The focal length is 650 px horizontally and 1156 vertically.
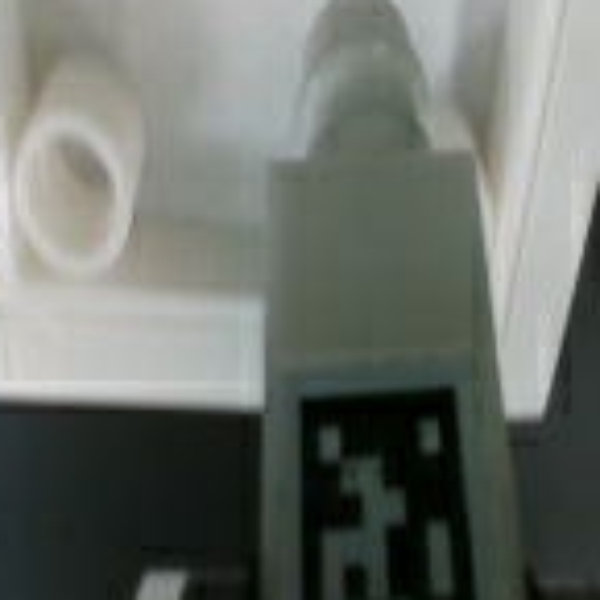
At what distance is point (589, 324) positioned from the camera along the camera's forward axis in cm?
25.9

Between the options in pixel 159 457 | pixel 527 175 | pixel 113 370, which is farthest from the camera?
pixel 159 457

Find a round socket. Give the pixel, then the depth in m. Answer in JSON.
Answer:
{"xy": [68, 171], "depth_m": 0.221}

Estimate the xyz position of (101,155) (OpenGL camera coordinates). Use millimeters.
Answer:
(-60, 25, -202)

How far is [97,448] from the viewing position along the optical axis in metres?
0.274

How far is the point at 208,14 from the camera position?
0.210m

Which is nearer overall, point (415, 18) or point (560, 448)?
point (415, 18)

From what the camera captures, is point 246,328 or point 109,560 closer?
point 246,328

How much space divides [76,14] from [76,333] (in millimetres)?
58

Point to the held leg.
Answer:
(382, 440)

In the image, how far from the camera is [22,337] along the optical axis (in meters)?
0.222

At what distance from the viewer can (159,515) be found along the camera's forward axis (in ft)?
0.948

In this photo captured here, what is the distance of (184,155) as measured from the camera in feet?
0.744

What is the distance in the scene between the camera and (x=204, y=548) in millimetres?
297

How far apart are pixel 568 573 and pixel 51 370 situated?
23.8 cm

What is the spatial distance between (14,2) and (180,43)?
0.159 feet

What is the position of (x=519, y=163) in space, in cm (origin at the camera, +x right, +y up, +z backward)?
(6.9, 2.4, -20.1)

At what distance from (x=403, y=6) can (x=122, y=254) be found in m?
0.105

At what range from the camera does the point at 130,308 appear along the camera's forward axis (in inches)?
8.60
